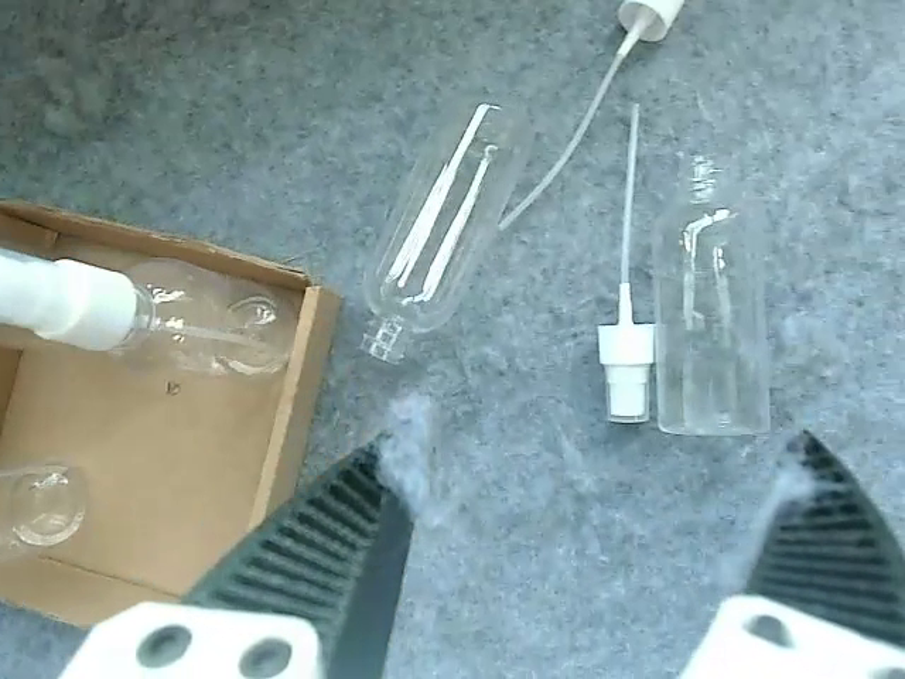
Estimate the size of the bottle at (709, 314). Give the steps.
Real span: about 12.1 cm
Endpoints: (703, 154), (715, 434)
Apparent span = sqrt((715 - 703)^2 + (434 - 154)^2) = 280 px
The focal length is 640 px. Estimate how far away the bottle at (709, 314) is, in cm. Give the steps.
Depth = focal length * real span / apparent span = 640 * 12.1 / 280 = 27.7 cm
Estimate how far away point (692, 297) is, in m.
0.277
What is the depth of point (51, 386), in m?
0.299
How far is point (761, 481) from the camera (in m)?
0.271
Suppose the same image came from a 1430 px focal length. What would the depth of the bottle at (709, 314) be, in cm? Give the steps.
Depth = focal length * real span / apparent span = 1430 * 12.1 / 280 = 61.8 cm
